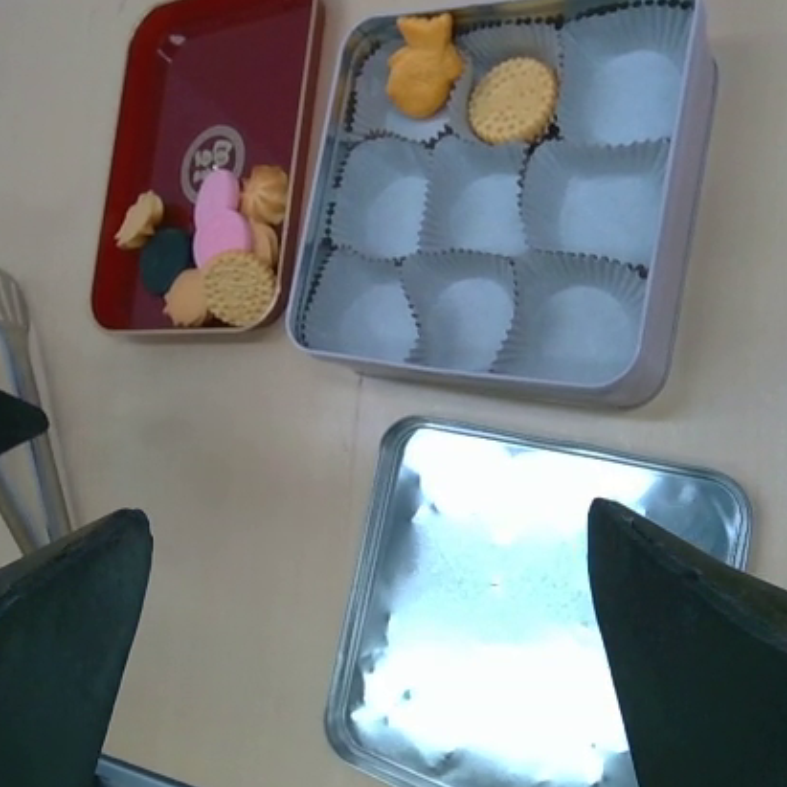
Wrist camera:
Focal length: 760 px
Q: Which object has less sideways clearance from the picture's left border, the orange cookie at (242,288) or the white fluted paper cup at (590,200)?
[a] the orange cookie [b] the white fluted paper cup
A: a
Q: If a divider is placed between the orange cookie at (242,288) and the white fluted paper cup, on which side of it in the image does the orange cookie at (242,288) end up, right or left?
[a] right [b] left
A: b
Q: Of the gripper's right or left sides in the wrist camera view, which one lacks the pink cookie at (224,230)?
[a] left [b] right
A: b
